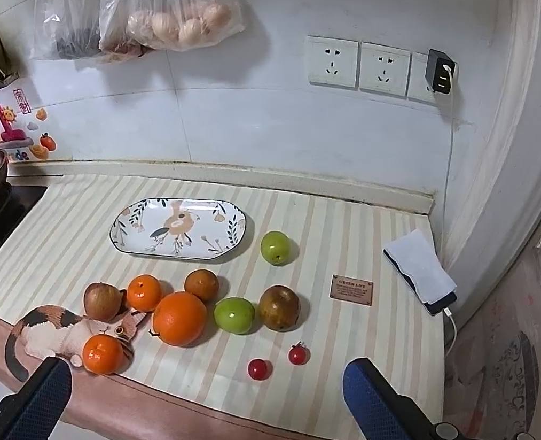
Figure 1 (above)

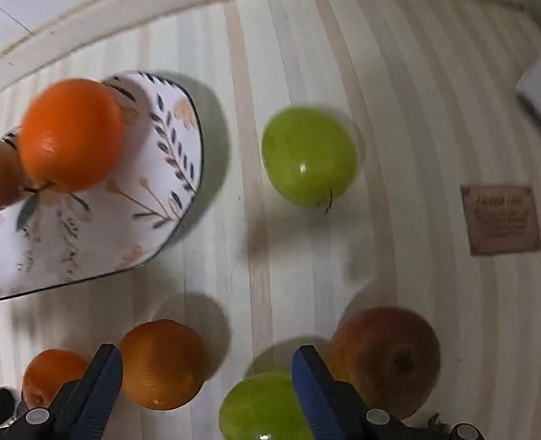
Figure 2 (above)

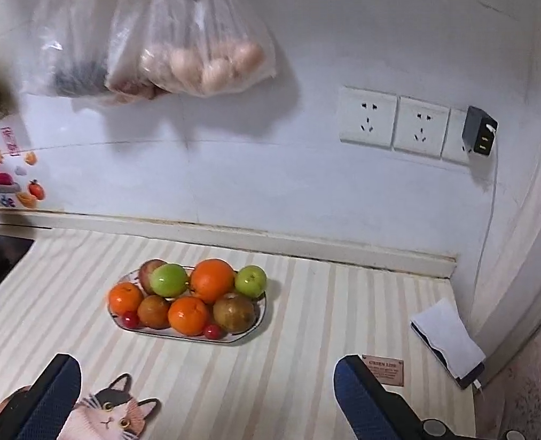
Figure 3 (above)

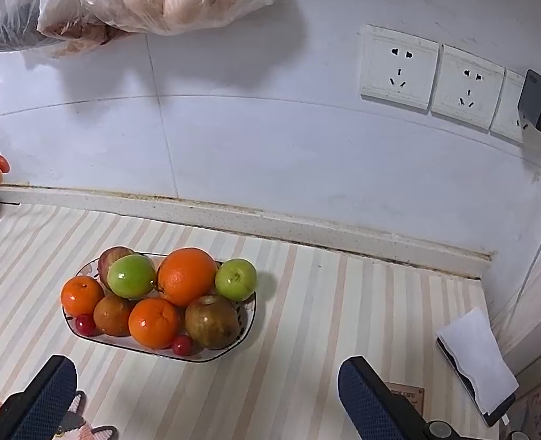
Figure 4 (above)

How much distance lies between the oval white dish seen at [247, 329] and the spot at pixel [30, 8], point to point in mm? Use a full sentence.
The actual distance between the oval white dish seen at [247, 329] and the spot at pixel [30, 8] is close to 456 millimeters.
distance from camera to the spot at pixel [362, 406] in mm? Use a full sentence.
Relative to the camera, the spot at pixel [362, 406] sits at a depth of 93 millimeters.
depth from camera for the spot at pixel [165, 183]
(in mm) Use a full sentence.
From where the picture was taken, the spot at pixel [165, 183] is about 521 millimeters away.
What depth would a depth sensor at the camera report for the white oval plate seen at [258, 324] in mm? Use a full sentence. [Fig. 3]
The white oval plate seen at [258, 324] lies at roughly 494 millimeters from the camera.
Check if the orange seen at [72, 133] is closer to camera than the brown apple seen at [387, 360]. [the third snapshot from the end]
No.
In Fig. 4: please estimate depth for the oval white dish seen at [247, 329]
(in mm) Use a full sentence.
The camera's distance to the oval white dish seen at [247, 329] comes out to 382 millimeters.
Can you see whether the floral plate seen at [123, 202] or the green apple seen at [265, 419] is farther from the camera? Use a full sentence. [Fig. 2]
Between the floral plate seen at [123, 202] and the green apple seen at [265, 419], the object deeper in the scene is the floral plate.
